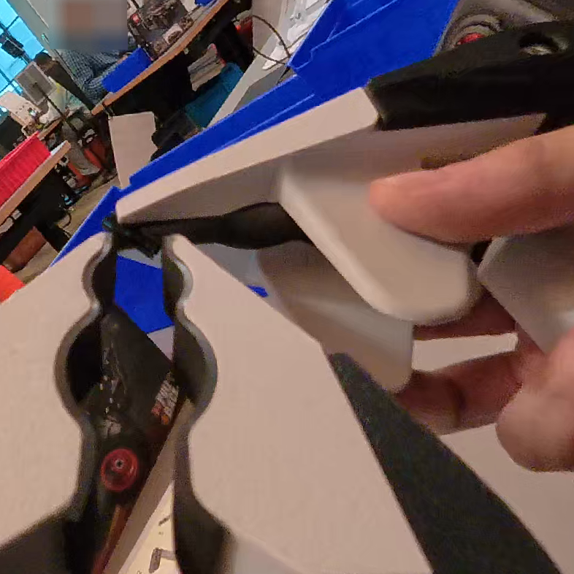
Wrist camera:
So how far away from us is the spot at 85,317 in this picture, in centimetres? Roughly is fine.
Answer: Roughly 10 cm
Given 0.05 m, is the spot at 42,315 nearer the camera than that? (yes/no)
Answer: No
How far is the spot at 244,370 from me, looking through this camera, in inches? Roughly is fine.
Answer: Roughly 4 in
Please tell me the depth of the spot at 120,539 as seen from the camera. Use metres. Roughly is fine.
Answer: Roughly 0.37 m
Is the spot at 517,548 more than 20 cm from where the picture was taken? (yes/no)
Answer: No
